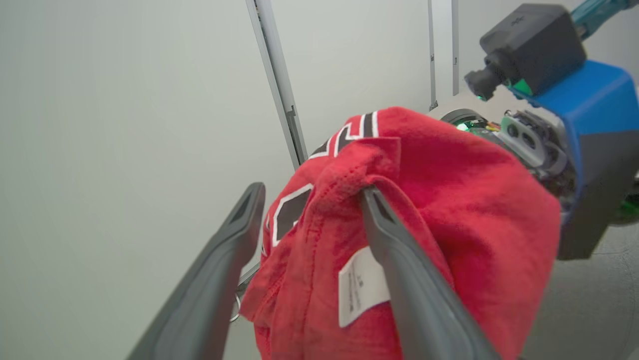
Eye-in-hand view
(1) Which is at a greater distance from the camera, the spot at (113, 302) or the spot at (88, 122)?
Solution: The spot at (113, 302).
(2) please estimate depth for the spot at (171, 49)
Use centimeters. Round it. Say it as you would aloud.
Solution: Fifty-three centimetres.
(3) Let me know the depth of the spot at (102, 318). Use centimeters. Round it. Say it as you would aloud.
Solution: Fifty-two centimetres.
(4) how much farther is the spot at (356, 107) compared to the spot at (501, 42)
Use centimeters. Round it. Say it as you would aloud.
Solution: Ninety centimetres.
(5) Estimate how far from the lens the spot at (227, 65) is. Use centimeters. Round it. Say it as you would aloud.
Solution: Sixty-three centimetres.
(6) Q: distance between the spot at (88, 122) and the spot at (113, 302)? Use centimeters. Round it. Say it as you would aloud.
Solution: Forty centimetres.
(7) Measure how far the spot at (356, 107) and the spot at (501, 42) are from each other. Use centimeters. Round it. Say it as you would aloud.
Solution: Ninety-two centimetres.
